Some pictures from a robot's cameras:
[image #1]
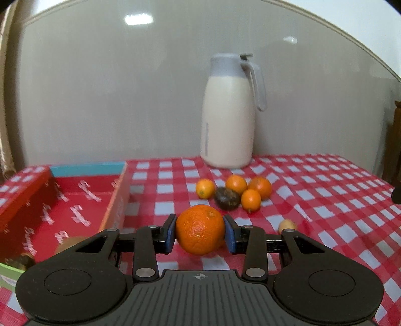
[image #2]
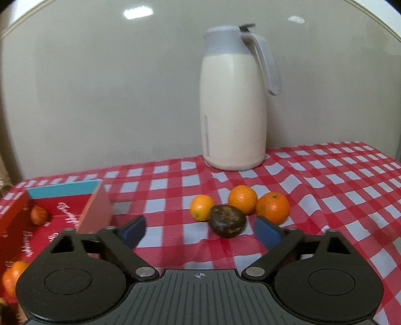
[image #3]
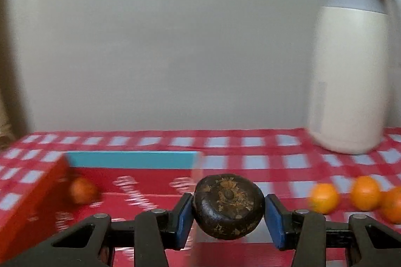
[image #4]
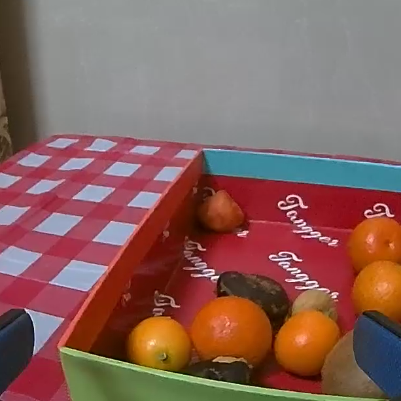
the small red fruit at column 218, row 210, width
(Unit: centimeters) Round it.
3 cm.
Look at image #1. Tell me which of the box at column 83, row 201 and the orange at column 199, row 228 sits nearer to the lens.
The orange.
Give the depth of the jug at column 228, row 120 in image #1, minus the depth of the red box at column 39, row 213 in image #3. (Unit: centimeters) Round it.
18 cm.
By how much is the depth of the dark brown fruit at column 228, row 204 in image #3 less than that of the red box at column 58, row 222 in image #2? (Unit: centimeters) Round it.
10 cm.
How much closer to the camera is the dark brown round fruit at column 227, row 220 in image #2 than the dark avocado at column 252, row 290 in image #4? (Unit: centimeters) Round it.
6 cm.
